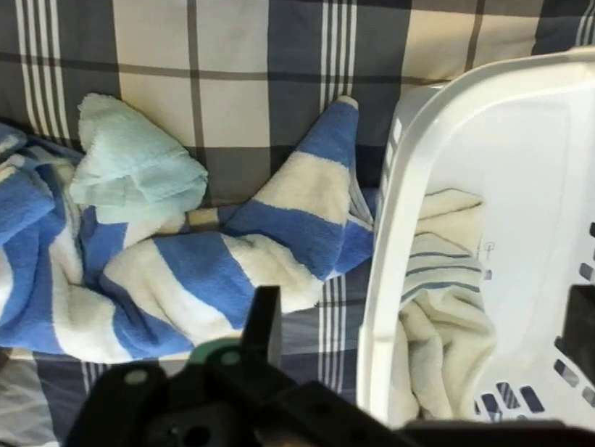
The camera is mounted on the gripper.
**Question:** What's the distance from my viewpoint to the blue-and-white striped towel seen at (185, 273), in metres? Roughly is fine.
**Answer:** 0.61 metres from the camera.

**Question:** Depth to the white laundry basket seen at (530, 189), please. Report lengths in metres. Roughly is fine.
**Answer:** It's 0.69 metres away.

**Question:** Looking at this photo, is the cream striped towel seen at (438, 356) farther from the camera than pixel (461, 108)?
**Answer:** yep

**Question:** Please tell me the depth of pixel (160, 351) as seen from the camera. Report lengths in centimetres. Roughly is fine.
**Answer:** It's roughly 64 centimetres from the lens.

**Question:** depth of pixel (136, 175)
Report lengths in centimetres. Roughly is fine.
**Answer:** It's about 58 centimetres away.

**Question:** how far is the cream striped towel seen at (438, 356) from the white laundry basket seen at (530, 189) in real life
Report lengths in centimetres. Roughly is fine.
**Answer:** I get 26 centimetres.

